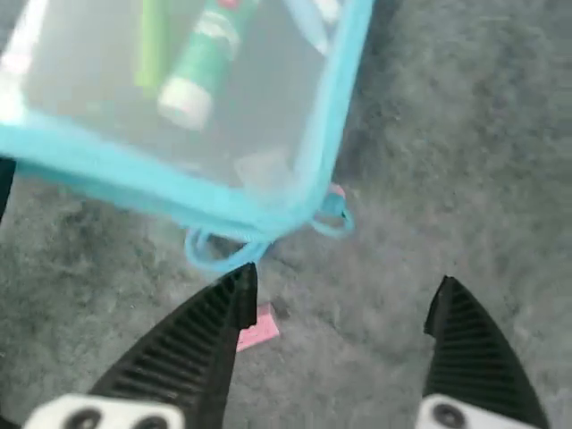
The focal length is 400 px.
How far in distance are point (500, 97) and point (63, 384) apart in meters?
0.331

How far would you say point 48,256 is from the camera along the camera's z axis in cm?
25.0

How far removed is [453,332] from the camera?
0.099 metres

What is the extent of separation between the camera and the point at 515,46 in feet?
0.749

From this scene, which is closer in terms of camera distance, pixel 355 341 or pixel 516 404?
pixel 516 404

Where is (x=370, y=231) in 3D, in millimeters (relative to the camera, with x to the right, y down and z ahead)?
(48, 11, 249)

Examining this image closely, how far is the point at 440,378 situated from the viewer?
0.280 feet

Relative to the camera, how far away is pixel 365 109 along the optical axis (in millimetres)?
233

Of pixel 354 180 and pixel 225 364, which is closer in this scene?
pixel 225 364

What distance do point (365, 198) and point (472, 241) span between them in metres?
0.073

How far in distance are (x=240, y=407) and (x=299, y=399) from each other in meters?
0.041

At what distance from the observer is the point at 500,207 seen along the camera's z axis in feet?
0.813

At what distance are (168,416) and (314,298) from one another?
0.191m

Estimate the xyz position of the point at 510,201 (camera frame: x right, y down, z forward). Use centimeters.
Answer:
(13.3, -0.8, 24.7)

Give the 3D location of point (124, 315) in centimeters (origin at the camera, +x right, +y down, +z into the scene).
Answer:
(-10.8, 6.4, 25.9)

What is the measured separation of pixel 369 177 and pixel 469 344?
0.156 m

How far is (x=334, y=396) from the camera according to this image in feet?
0.899

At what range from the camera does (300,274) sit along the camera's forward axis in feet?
0.836

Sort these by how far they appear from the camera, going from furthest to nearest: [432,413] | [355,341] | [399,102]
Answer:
[355,341], [399,102], [432,413]

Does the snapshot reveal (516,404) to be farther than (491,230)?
No

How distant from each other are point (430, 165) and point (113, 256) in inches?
7.92

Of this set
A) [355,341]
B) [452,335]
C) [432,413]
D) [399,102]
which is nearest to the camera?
[432,413]

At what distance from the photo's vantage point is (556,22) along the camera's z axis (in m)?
0.226
